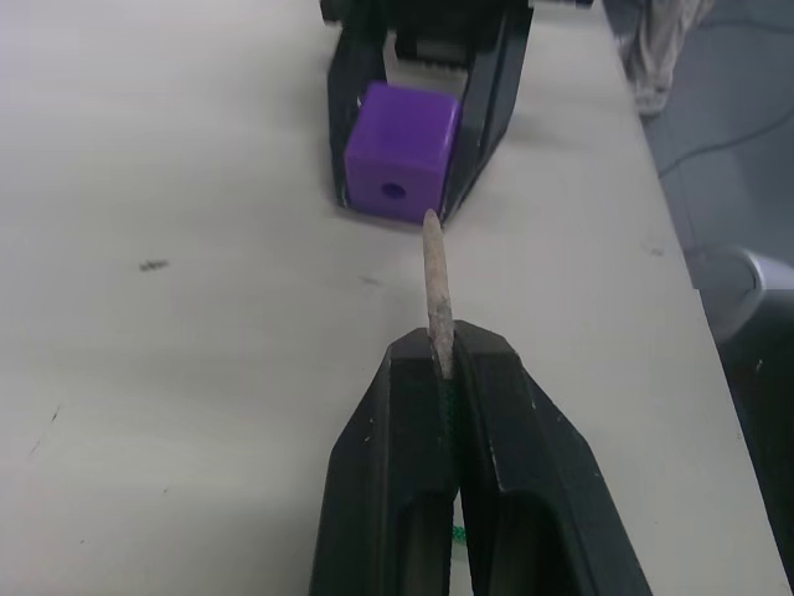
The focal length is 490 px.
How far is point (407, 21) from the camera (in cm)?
16.4
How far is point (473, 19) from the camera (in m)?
0.155
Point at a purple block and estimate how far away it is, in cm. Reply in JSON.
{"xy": [398, 148], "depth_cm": 13.9}
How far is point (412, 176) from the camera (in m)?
0.140
